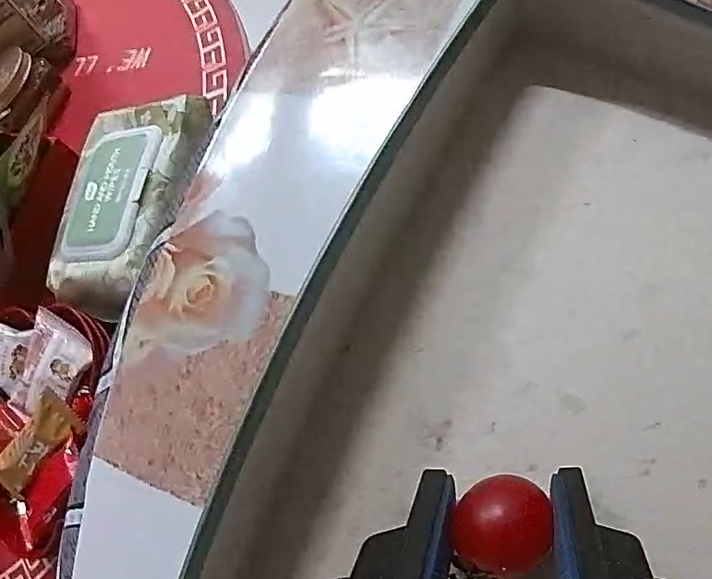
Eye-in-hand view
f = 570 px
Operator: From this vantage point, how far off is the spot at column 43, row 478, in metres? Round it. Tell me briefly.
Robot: Estimated at 0.33 metres.
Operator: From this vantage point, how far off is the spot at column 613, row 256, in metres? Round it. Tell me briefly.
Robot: Estimated at 0.14 metres.
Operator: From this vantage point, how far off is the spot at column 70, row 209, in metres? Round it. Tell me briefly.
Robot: Estimated at 0.37 metres.
